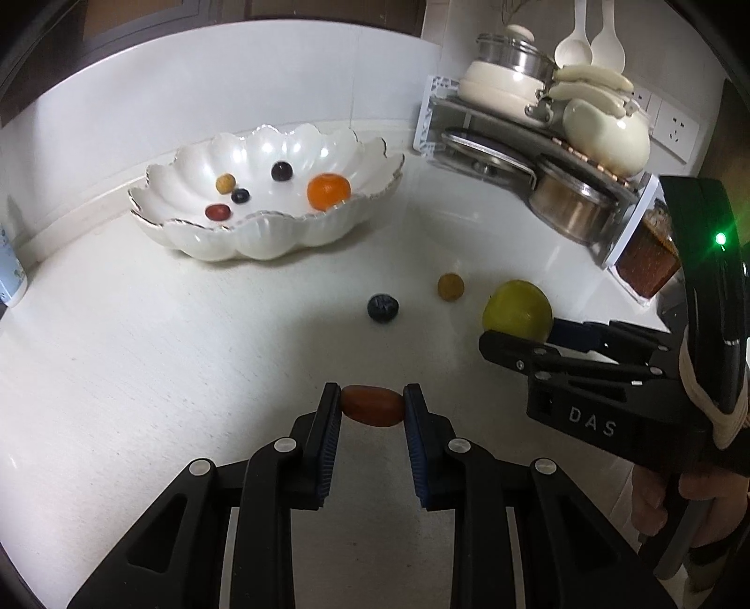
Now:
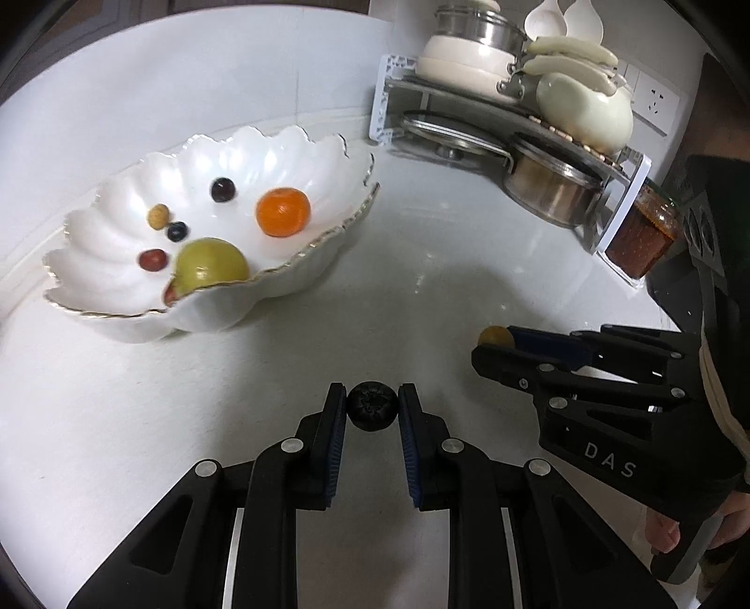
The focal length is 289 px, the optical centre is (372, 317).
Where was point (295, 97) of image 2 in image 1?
[351, 104]
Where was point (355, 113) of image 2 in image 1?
[402, 125]
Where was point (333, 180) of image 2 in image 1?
[373, 173]
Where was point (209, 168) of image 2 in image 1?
[272, 153]
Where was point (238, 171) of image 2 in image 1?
[297, 158]
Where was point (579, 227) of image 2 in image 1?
[595, 245]
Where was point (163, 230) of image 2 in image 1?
[228, 194]
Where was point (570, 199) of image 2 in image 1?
[587, 217]
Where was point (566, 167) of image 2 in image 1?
[584, 187]
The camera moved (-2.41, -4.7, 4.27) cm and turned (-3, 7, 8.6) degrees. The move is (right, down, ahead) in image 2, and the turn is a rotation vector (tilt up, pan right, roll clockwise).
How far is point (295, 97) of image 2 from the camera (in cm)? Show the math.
In image 1: (351, 104)
Lens distortion: too large to triangulate
Depth ≈ 32.3 cm
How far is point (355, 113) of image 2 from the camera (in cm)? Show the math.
In image 1: (402, 125)
Lens distortion: too large to triangulate
Depth ≈ 41.3 cm
